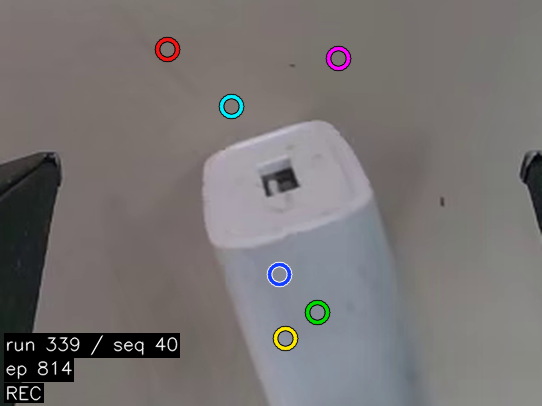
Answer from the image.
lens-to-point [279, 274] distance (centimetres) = 10
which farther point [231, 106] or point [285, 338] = point [231, 106]
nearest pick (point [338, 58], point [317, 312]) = point [317, 312]
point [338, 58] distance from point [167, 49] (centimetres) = 3
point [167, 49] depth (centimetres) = 12
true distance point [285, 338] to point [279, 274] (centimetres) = 1
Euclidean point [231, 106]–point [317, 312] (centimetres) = 4
